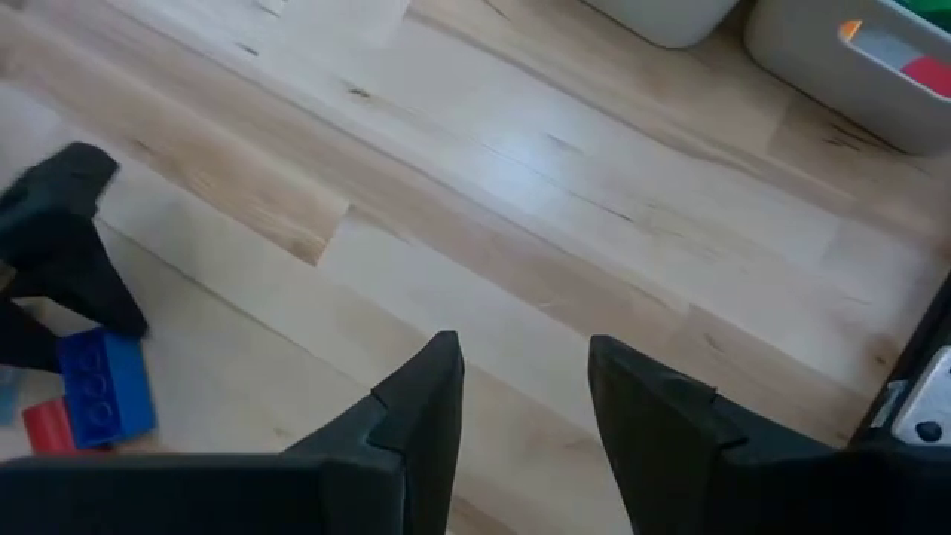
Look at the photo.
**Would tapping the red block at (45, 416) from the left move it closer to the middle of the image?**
yes

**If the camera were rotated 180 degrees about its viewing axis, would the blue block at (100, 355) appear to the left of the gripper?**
no

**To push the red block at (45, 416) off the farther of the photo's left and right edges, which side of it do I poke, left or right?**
left

